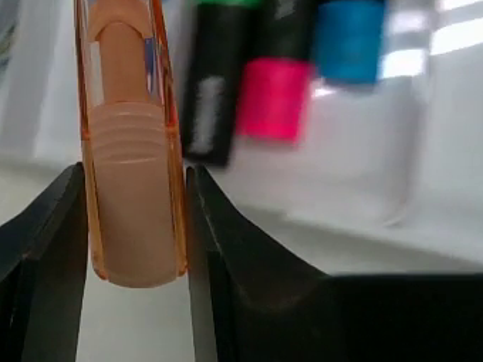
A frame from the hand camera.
Q1. At a 7 cm opening, is the pink cap at (274, 97) too wide for the gripper fingers?
1) Yes
2) No
A1. 2)

Q2. Work out the camera-relative left/right, up/down and forward/back move that takes the pink cap at (274, 97) to the spot where the orange highlighter at (125, 100) is.
1) left 5.6 cm, down 0.2 cm, back 9.8 cm
2) right 5.6 cm, down 0.2 cm, back 9.8 cm
A2. 1)

